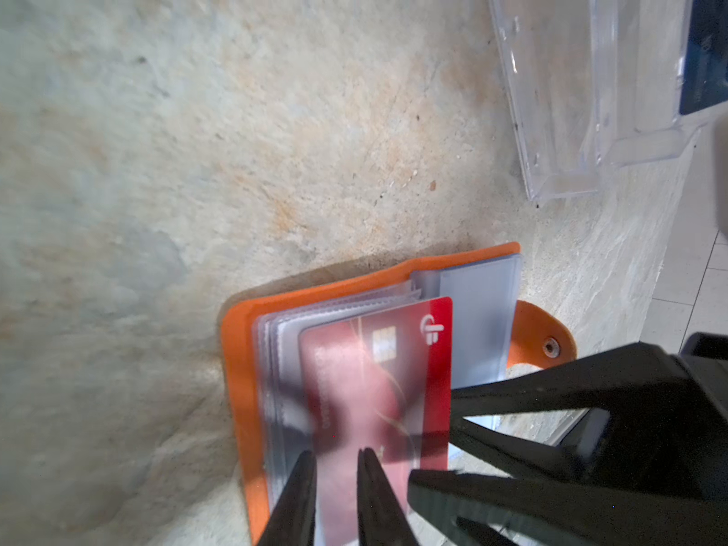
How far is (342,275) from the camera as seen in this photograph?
4.14 inches

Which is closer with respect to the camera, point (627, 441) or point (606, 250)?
point (627, 441)

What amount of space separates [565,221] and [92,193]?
0.876ft

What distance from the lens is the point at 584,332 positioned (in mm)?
334

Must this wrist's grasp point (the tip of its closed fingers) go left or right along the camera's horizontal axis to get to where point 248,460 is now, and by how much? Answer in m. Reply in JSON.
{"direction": "left", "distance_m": 0.026}

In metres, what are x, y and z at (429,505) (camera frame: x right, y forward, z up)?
(0.020, 0.095, -0.069)

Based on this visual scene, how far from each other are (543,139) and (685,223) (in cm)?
57.6

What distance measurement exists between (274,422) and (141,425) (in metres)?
0.034

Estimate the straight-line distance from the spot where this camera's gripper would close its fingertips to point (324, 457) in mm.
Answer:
7

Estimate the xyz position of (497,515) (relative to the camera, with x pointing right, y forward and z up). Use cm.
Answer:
(3.6, 8.3, -6.2)

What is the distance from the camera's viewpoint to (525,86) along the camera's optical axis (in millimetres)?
161

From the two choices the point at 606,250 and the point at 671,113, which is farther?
the point at 606,250

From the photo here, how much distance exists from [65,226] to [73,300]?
14 mm

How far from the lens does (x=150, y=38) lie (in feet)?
0.200

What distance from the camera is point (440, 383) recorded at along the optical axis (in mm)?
112

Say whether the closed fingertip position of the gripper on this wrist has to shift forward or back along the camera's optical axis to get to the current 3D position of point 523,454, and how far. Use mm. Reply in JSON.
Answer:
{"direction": "forward", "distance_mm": 34}

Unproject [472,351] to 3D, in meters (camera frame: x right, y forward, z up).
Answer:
(0.051, 0.149, -0.036)

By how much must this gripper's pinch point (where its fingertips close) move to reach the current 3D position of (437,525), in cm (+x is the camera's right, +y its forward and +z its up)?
(3.3, 0.6, -2.0)

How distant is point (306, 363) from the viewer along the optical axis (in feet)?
0.289

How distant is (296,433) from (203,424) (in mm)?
27

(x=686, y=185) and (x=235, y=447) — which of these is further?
(x=686, y=185)

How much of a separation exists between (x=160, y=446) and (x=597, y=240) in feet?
1.138

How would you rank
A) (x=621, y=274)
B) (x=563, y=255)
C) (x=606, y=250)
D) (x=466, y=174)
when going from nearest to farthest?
(x=466, y=174)
(x=563, y=255)
(x=606, y=250)
(x=621, y=274)

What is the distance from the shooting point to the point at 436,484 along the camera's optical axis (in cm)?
9.2

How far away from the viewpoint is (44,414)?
0.057 meters

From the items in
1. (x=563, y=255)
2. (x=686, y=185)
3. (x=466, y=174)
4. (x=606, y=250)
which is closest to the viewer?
(x=466, y=174)

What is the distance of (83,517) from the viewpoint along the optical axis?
0.210 ft
